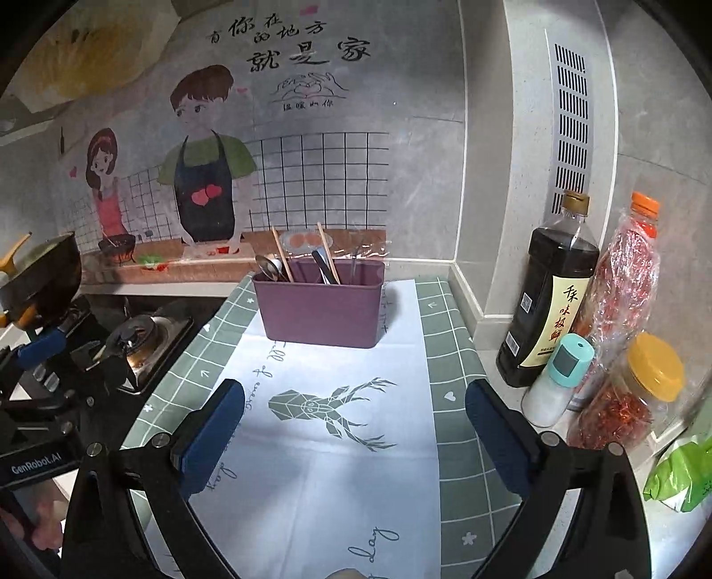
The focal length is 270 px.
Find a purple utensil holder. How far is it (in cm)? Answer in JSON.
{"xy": [307, 310], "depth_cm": 39.0}
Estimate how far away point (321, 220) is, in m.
0.530
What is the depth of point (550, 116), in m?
0.219
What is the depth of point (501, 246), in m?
0.328
